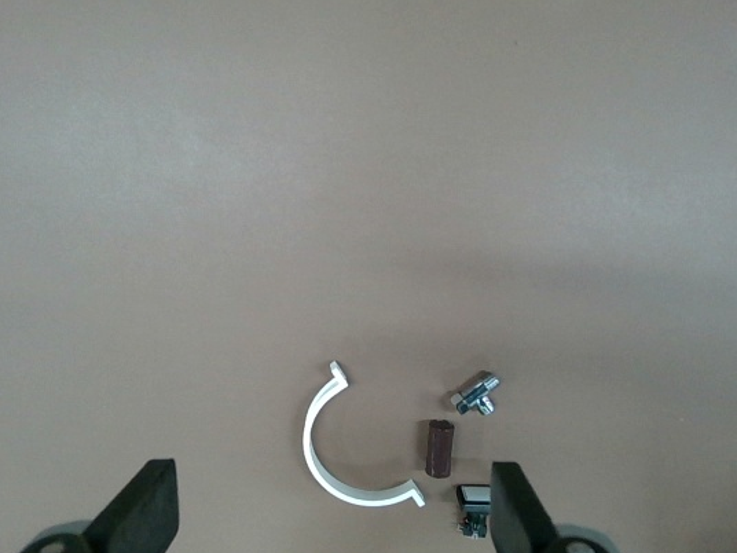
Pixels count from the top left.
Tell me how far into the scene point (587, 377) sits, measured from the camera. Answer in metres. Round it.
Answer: about 0.63 metres
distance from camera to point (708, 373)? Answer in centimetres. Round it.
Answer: about 64 centimetres
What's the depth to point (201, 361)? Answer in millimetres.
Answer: about 600 millimetres
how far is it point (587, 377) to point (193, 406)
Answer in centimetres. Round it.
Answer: about 46 centimetres
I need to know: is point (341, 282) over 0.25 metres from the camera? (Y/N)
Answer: Y
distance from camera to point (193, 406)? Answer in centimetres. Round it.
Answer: about 61 centimetres
